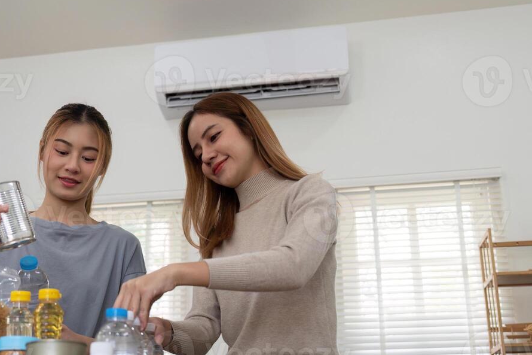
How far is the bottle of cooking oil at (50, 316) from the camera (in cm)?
86.6
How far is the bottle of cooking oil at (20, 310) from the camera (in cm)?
81.2
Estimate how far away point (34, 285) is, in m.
1.050
